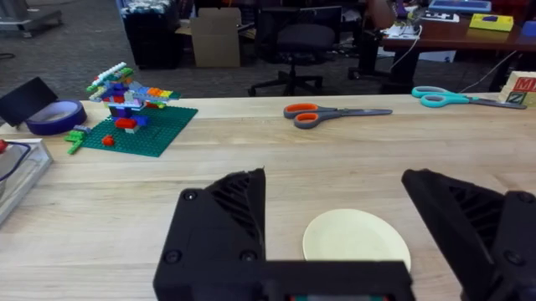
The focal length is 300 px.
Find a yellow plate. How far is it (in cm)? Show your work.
Position in the image: (348, 235)
Edge pixels: (305, 231), (403, 242)
Apparent size = sqrt((403 - 305)^2 + (242 - 231)^2) = 99 px
True size: about 11.0 cm
Depth = focal length * true size / apparent size = 300 * 11.0 / 99 = 33.3 cm
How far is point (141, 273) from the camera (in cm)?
32.6
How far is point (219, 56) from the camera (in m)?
3.162
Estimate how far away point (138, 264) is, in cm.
33.4
